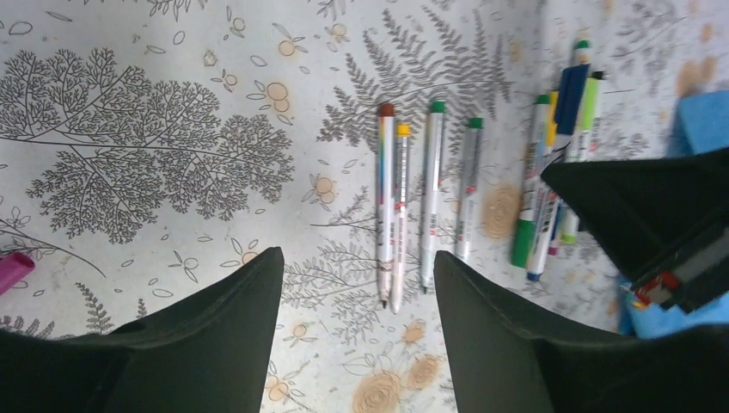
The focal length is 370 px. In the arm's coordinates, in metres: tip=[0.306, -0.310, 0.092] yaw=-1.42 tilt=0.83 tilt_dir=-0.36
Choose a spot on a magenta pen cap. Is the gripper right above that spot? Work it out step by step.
Magenta pen cap: pixel (16, 264)
Going straight down, the gripper lands at: (297, 220)
Gap right in the picture ≈ -0.129 m
Gap up in the picture ≈ -0.008 m
Picture right, in the arm's axes = (cos(yaw), sin(yaw)) = (cos(-1.42), sin(-1.42)) = (0.150, -0.989)
Picture up, in the arm's axes = (-sin(yaw), cos(yaw)) = (0.989, 0.150)
Move = gap right × picture right + gap up × picture up = -0.129 × (0.150, -0.989) + (-0.008) × (0.989, 0.150) = (-0.027, 0.126) m
Target = tip + move = (0.306, -0.310) + (-0.027, 0.126) = (0.279, -0.184) m
Length of the move = √((-0.027)² + 0.126²) = 0.129 m
Lined up (within 0.02 m)? 0.129 ≥ 0.02, so no
